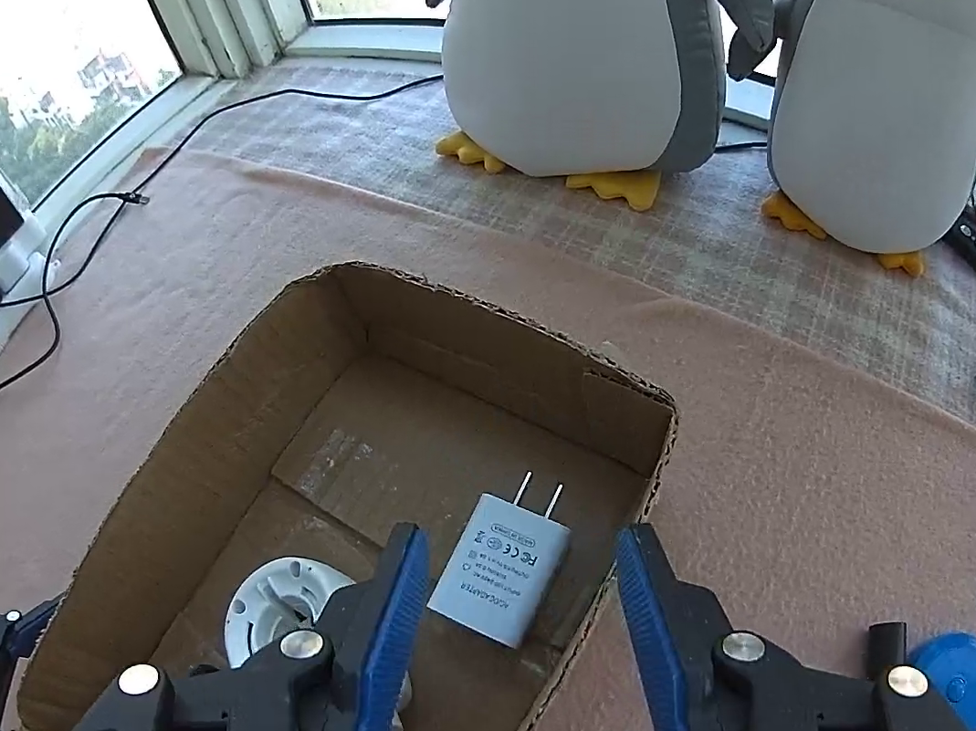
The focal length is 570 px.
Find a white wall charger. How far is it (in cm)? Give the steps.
Pixel: (505, 569)
Edges: (460, 535), (551, 580)
Size in the image = sqrt((551 - 460)**2 + (580 - 535)**2) = 102 px
True size ~ 3.6 cm
Depth = focal length * true size / size in the image = 570 * 3.6 / 102 = 20.1 cm
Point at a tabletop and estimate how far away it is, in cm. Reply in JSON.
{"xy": [838, 452], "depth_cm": 22.4}
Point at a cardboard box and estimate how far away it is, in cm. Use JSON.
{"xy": [172, 452], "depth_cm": 19.8}
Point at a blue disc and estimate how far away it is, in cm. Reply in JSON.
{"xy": [956, 682], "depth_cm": 15.2}
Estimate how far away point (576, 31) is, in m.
0.248
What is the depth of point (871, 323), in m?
0.258
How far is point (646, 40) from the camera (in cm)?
24.3
